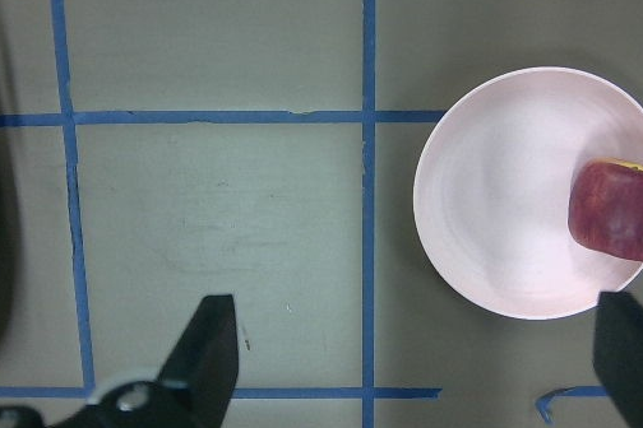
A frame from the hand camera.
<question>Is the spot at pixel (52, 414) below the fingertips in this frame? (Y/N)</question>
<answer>Y</answer>
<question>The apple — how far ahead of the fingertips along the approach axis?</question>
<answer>9.7 inches</answer>
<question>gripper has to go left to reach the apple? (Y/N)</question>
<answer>N</answer>
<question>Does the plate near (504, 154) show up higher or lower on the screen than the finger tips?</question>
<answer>Higher</answer>
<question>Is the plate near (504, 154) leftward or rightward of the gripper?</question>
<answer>Right</answer>
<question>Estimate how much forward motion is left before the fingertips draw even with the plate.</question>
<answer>12.4 inches</answer>
